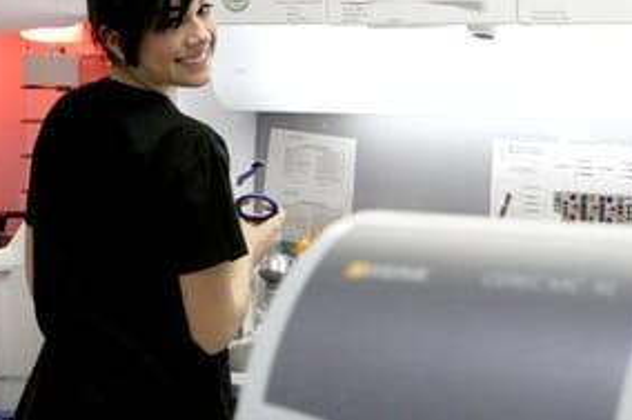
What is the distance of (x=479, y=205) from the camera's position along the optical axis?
3.27 meters

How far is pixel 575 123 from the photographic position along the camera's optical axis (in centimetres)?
316

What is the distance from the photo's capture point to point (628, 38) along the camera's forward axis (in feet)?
9.98

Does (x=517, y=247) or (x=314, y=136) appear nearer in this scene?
(x=517, y=247)

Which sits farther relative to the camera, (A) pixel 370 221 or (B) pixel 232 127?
(B) pixel 232 127

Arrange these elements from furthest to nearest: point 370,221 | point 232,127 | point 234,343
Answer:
point 232,127 → point 234,343 → point 370,221

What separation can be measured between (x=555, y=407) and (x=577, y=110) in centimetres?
233

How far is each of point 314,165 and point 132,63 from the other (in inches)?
41.8

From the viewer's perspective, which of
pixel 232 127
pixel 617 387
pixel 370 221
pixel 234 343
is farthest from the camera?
pixel 232 127

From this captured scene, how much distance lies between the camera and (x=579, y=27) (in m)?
3.03

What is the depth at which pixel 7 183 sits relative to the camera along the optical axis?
370 centimetres

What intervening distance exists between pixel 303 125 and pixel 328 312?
8.28 ft

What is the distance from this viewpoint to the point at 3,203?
12.2 feet

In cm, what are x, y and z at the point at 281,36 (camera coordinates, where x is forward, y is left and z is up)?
(334, 7, 34)

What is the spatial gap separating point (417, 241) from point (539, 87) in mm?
2229

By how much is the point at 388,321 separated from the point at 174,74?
154 centimetres

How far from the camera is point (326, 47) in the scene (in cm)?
333

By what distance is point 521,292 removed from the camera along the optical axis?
0.91 meters

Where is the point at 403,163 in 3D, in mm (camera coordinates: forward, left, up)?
(3352, -173, 92)

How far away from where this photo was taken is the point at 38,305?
2434 millimetres

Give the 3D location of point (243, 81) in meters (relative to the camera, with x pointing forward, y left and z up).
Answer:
(3.40, 0.14, 0.26)

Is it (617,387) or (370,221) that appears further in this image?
(370,221)

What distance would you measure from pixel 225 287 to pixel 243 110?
3.89ft
